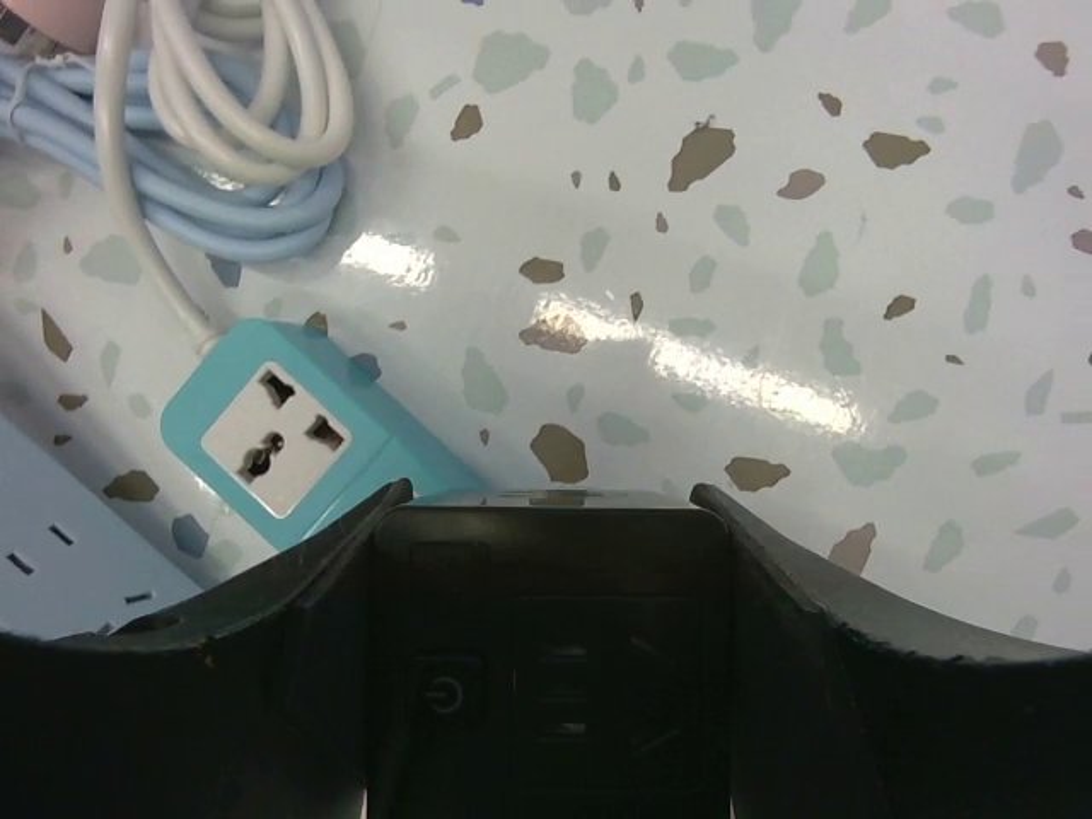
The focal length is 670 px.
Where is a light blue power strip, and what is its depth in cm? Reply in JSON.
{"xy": [384, 444], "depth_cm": 18.9}
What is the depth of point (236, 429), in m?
0.191
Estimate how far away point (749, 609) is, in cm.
10.2
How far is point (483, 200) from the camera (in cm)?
21.2
